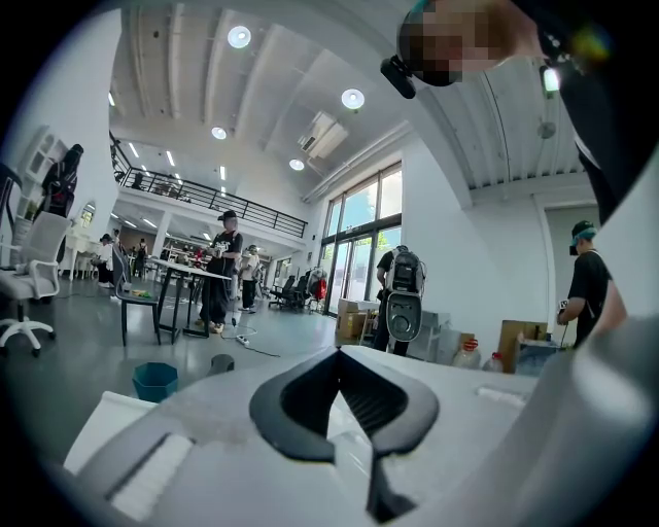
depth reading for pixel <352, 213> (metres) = 4.73
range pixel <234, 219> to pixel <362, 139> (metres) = 4.40
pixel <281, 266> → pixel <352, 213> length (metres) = 4.26
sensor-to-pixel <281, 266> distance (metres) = 7.17
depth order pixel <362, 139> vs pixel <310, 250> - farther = pixel <310, 250>
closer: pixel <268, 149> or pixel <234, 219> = pixel <234, 219>
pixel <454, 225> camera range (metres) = 2.03
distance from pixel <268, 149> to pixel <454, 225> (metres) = 6.94
